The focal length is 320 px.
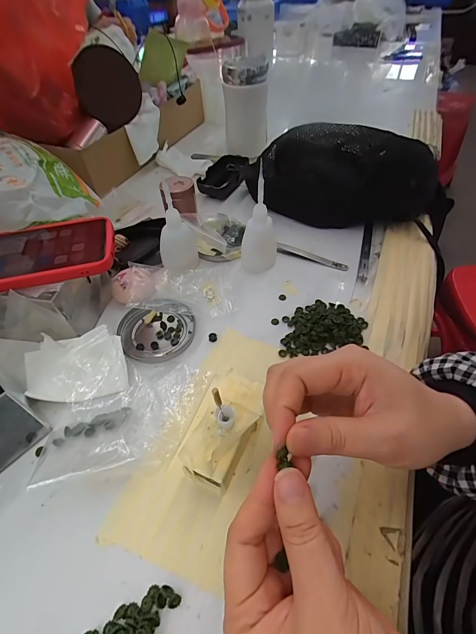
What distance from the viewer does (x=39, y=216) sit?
0.351 m

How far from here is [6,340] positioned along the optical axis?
333mm

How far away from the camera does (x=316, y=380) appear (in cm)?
17.8

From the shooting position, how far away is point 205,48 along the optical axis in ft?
2.856

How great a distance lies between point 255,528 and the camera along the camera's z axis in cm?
15.6

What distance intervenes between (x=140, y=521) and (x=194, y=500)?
40 millimetres

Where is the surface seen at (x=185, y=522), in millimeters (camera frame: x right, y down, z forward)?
(-37, 146, 224)

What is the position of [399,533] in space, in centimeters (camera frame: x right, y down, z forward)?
(11.0, 14.8, 21.6)

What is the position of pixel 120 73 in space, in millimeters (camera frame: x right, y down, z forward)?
(-179, -369, 479)

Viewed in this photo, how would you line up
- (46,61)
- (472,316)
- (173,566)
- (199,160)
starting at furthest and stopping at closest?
(472,316), (199,160), (46,61), (173,566)

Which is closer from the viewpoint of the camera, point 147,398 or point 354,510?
point 354,510

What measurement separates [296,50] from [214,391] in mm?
1424

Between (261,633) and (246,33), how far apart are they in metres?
1.192

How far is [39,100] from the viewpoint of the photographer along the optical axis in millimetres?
430

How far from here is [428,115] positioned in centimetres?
70.4

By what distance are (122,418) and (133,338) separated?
0.291ft

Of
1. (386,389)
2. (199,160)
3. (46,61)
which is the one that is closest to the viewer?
(386,389)

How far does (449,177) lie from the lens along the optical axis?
6.583ft

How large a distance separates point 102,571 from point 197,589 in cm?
6.5

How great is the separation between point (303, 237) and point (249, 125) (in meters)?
0.272

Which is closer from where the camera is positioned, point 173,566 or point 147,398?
point 173,566

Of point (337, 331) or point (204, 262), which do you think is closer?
point (337, 331)

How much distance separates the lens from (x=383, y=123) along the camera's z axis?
95.9 cm
